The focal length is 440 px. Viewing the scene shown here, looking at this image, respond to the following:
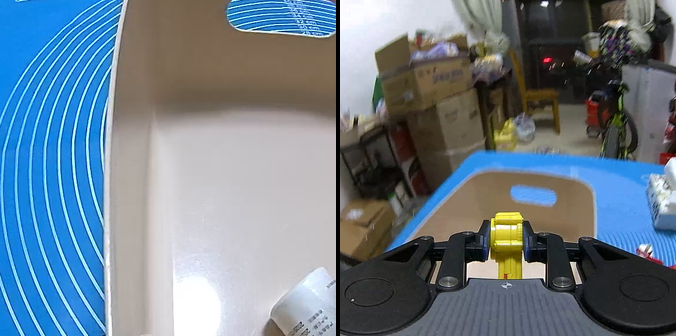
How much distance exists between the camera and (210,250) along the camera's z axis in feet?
0.809

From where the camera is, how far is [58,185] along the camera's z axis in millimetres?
278

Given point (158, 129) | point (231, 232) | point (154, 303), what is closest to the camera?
point (154, 303)

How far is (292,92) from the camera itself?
31.5 centimetres

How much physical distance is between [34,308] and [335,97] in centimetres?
25.9

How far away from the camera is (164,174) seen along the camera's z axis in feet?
0.910

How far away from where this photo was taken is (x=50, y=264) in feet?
0.795

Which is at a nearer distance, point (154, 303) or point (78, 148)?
point (154, 303)

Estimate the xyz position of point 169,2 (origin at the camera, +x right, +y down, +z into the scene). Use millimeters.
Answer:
(2, -104, 259)

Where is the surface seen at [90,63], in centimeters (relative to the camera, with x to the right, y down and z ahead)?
(-6.3, -8.9, 35.7)

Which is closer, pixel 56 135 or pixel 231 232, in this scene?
pixel 231 232

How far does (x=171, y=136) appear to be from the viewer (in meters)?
0.298

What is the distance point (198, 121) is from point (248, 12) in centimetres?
17.5

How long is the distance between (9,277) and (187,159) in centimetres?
13.6

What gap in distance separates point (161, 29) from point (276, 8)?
0.211 metres

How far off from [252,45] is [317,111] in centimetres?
7.4

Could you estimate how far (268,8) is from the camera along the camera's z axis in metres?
0.423

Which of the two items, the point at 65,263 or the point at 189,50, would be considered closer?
the point at 65,263

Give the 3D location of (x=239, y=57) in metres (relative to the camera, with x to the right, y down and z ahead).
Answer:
(0.050, -0.078, 0.296)

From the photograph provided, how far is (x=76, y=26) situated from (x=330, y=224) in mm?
285

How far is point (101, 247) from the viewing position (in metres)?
0.250

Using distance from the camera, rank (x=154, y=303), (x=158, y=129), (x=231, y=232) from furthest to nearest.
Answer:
(x=158, y=129), (x=231, y=232), (x=154, y=303)

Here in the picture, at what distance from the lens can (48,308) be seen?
225 mm
